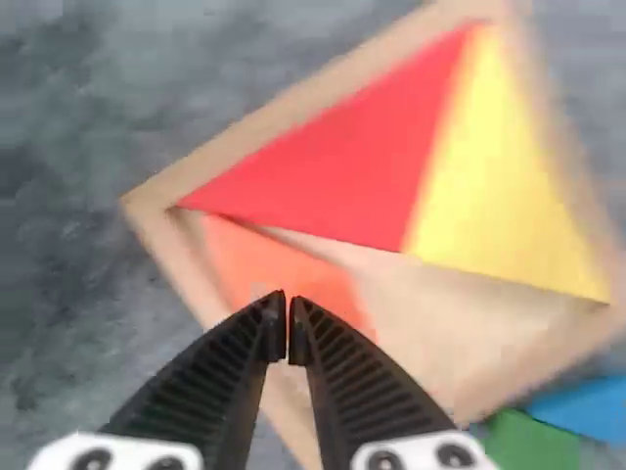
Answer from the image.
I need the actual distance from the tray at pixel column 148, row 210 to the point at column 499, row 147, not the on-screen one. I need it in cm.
10.2 cm

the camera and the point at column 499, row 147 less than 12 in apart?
yes

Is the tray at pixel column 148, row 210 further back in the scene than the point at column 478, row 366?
no

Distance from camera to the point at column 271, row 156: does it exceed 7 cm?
yes

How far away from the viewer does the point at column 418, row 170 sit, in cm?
12.9 cm

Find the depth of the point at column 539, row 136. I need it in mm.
130 mm

